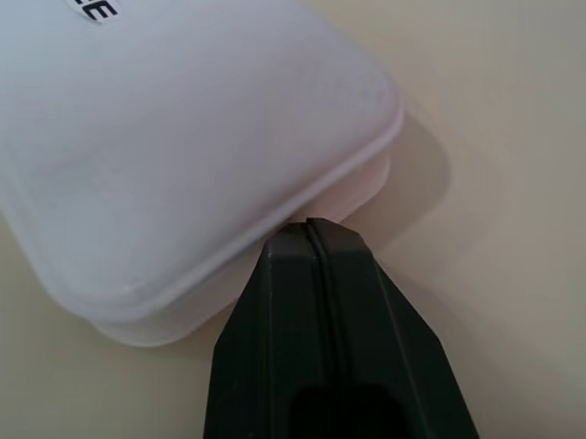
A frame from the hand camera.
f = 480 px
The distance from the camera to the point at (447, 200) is 4.7 in.
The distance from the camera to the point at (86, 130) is 3.6 in.
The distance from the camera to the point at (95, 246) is 3.2 in.
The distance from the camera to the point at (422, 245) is 4.5 in.
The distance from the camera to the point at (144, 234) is 3.2 in.
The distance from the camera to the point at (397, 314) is 2.7 in.
